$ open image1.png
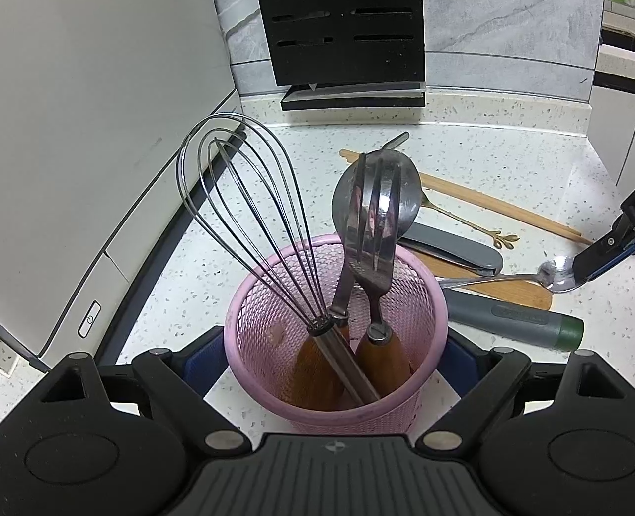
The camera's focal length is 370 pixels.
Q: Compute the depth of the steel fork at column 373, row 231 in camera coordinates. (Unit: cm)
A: 13.8 cm
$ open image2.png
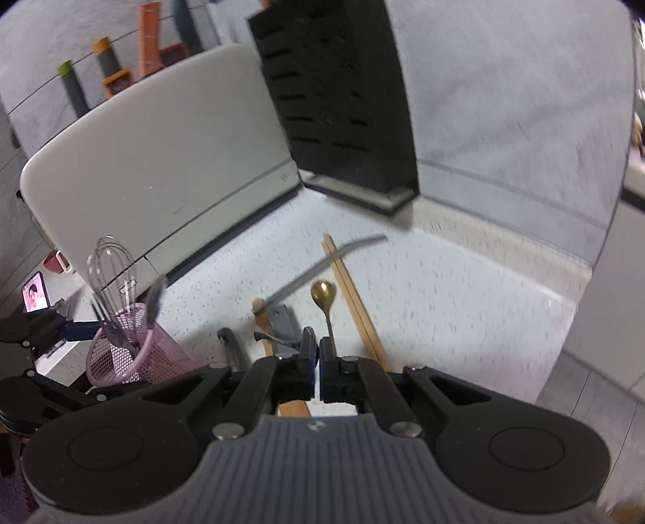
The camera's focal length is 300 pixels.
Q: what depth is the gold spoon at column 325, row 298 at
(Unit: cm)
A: 31.4 cm
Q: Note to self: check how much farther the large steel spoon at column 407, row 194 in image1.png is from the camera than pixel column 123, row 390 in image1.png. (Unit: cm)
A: 5.9 cm
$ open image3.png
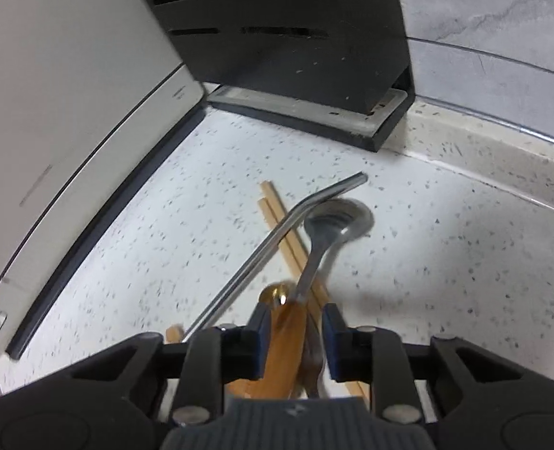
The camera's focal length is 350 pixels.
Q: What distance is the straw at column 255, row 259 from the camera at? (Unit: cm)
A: 24.1 cm
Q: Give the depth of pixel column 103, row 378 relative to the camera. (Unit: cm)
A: 6.8 cm
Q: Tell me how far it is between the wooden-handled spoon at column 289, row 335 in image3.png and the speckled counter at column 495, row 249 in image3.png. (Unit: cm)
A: 13.1 cm
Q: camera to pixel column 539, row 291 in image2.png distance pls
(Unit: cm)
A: 24.5 cm
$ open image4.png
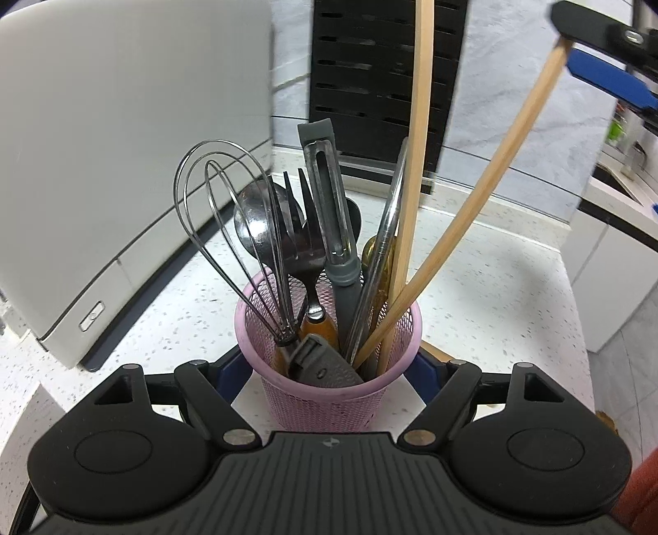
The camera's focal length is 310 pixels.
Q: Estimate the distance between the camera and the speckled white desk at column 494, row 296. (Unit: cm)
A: 23.3 cm
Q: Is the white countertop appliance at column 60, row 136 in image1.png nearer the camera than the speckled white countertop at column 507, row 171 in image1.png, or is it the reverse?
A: The white countertop appliance
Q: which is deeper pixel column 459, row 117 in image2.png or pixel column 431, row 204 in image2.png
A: Pixel column 431, row 204 in image2.png
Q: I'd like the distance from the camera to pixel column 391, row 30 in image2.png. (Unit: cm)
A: 20.9 cm
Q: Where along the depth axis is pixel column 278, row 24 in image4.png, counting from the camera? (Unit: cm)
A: 24.7 cm
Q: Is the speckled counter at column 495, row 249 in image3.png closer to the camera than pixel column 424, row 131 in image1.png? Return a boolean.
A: True
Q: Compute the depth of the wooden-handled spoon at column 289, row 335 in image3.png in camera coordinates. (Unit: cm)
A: 18.4 cm
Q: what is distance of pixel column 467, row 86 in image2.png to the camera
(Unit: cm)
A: 20.1 cm
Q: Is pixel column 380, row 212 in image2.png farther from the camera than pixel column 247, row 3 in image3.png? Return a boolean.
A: True
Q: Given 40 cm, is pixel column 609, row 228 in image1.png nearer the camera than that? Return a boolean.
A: True
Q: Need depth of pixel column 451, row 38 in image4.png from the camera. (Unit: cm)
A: 16.6 cm
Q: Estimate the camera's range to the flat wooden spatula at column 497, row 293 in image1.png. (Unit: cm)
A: 24.4 cm
